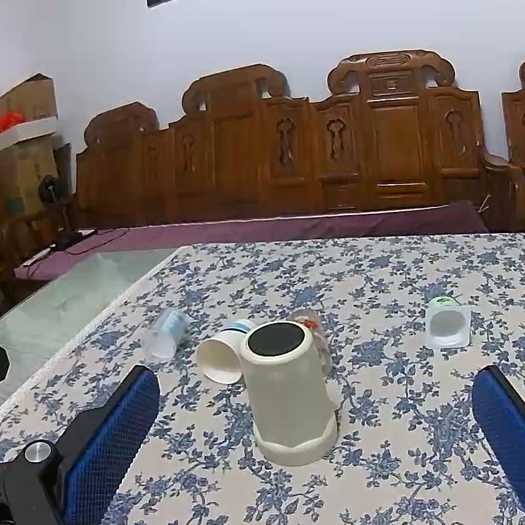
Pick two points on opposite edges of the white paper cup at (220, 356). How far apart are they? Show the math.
Physical size ≈ 8.3 cm
Endpoints: (214, 381), (229, 323)
Size in the image = √((229 − 214)² + (381 − 323)²) = 60 px
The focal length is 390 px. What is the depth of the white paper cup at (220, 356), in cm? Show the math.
Distance = focal length × physical size ÷ size in the image = 390 × 8.3 ÷ 60 = 54.0 cm
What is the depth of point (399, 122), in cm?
146.9
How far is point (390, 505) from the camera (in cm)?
30.3
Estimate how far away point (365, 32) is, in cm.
140.7
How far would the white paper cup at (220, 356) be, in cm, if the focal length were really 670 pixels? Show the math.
Distance = focal length × physical size ÷ size in the image = 670 × 8.3 ÷ 60 = 92.7 cm
